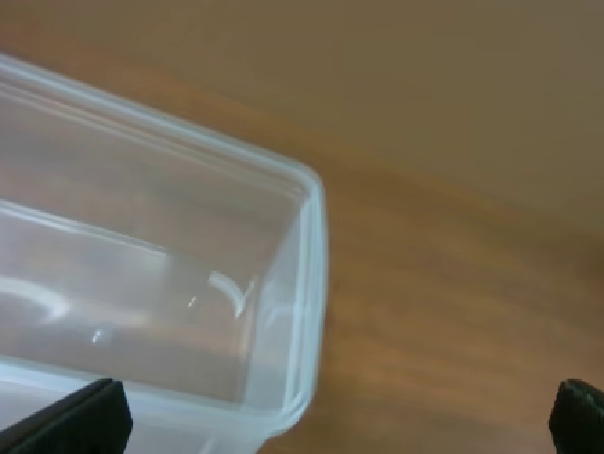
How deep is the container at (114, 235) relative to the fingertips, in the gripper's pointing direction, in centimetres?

Along the tool axis, the container at (114, 235) sits beyond the tool tip by 21.6 centimetres.

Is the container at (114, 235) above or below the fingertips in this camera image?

The container at (114, 235) appears above the fingertips in the camera image.

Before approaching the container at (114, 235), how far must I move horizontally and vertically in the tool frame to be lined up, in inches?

The alignment correction needed for the container at (114, 235) in the gripper frame is 6.4 inches left and 2.5 inches down.

